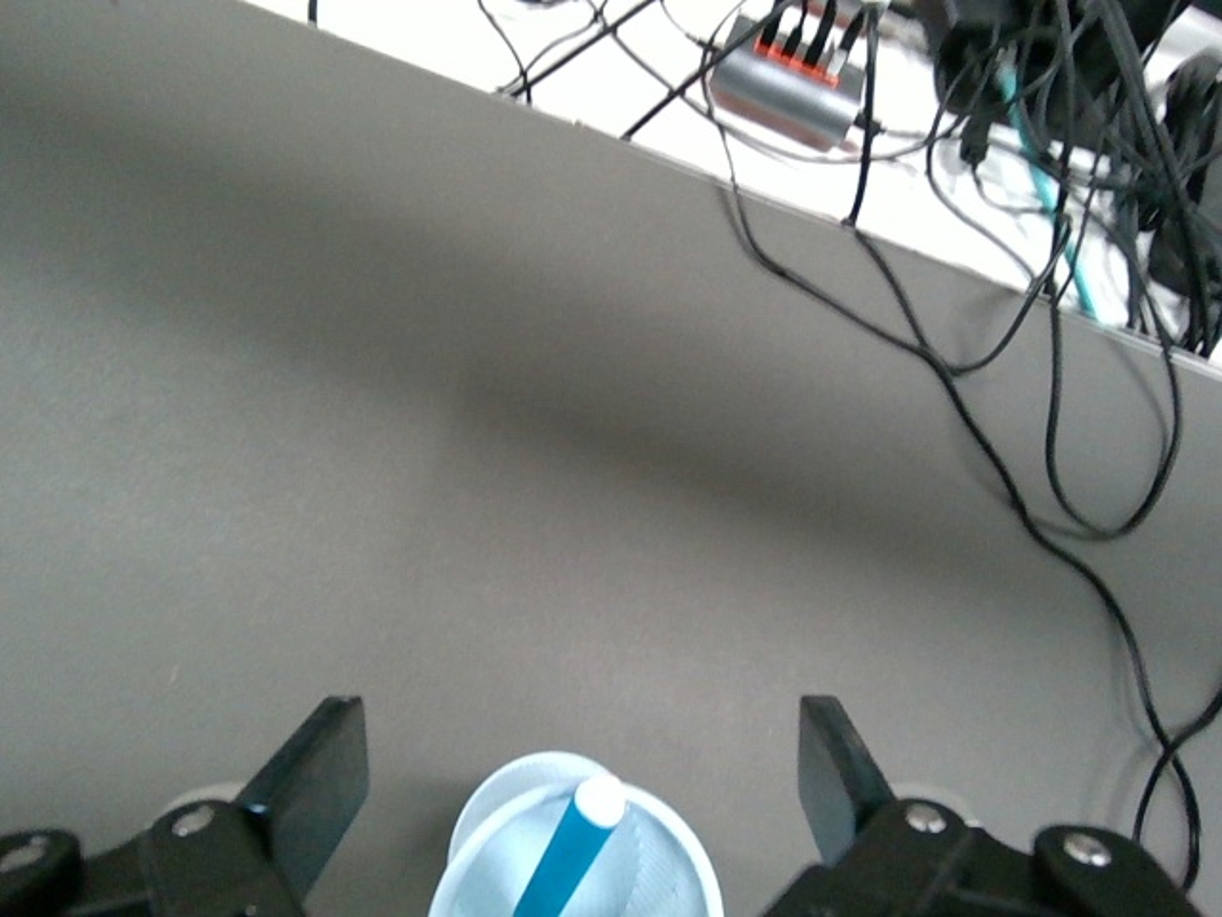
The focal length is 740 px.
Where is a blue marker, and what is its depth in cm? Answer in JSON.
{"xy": [568, 853], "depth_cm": 22.8}
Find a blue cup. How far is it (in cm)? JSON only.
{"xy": [659, 860], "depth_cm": 26.5}
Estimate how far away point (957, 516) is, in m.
0.40
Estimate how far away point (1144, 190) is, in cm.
49.6
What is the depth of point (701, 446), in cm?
38.1
